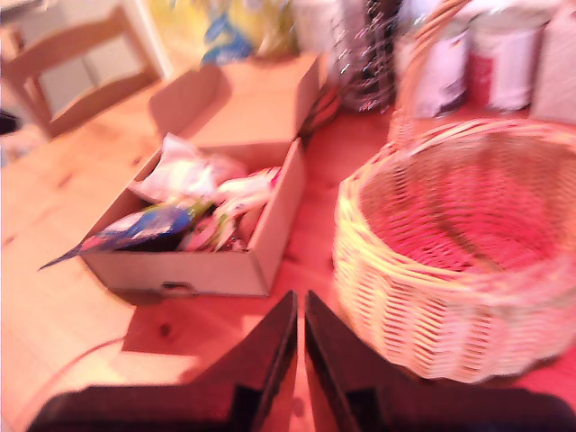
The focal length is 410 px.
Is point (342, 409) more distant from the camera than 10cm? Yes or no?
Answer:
No.
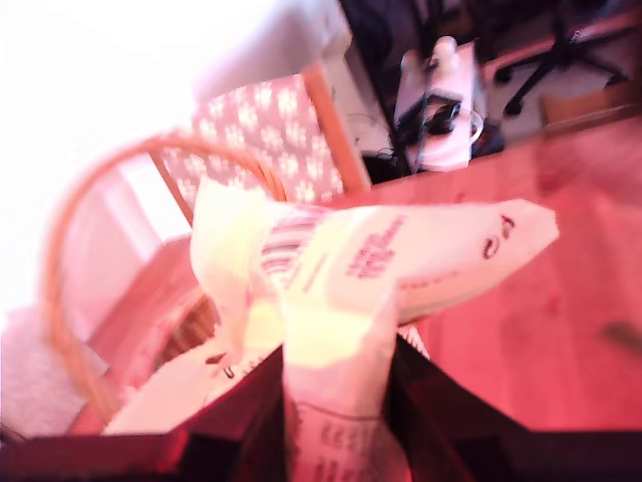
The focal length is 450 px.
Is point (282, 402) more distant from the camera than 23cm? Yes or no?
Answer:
No.
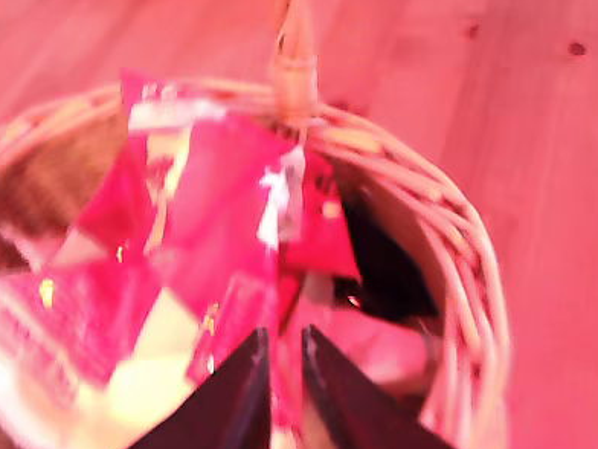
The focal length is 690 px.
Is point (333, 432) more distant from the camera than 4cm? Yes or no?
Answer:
Yes.
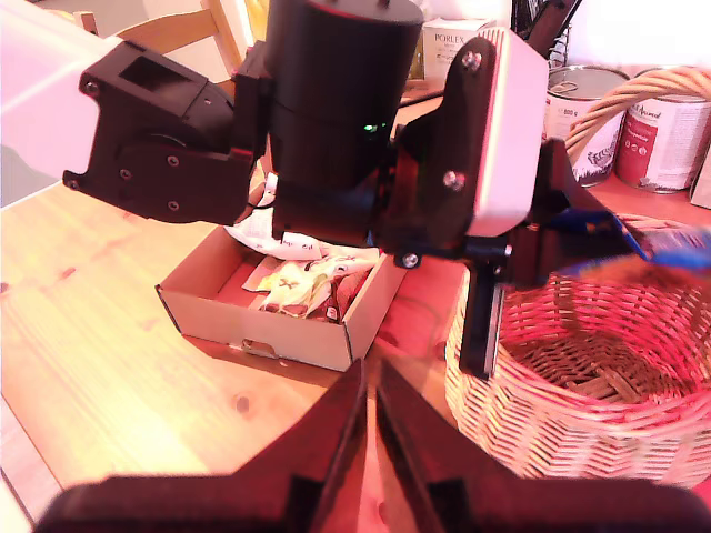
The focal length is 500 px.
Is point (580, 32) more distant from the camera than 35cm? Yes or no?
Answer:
Yes.
